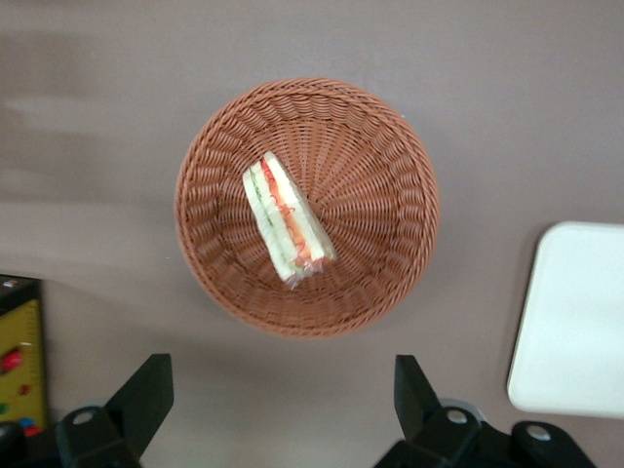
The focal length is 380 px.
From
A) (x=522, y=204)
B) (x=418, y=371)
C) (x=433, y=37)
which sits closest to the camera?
(x=418, y=371)

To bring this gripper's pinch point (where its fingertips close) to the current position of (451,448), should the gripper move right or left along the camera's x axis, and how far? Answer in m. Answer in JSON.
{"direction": "right", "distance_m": 0.045}

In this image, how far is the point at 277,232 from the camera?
0.371 metres

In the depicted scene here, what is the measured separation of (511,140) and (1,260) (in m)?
0.668

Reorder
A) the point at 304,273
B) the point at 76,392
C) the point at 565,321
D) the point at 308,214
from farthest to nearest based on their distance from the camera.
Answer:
the point at 76,392
the point at 565,321
the point at 308,214
the point at 304,273

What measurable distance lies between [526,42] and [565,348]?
1.288ft

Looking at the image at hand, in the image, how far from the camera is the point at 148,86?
44.3cm

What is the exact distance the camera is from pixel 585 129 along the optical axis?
442mm

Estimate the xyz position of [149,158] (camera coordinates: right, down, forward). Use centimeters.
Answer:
(-20.3, -9.9, 46.3)

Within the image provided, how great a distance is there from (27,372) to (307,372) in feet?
1.213

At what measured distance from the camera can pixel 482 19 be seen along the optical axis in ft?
1.369

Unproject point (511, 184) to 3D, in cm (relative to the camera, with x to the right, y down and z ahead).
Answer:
(24.0, -6.6, 46.0)

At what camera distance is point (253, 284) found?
480mm

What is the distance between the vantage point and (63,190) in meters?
0.475

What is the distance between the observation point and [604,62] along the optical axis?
1.394ft

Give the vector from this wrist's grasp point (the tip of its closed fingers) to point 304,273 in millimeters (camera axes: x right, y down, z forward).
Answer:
(3, -20, 194)

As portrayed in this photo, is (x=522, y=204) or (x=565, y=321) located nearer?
(x=522, y=204)

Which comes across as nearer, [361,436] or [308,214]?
[308,214]

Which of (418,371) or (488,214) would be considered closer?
(418,371)

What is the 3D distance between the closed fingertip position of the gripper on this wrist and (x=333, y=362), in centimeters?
38.2

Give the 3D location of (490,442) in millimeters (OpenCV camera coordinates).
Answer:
(47, 54, 100)

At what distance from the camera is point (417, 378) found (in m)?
0.125

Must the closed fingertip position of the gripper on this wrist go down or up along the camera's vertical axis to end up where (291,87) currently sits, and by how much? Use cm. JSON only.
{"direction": "up", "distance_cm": 20.7}

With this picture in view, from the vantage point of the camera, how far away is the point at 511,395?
524 mm

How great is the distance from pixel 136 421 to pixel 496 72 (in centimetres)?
47.8

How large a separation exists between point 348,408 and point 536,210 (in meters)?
0.367

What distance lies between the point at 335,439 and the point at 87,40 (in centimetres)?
61.2
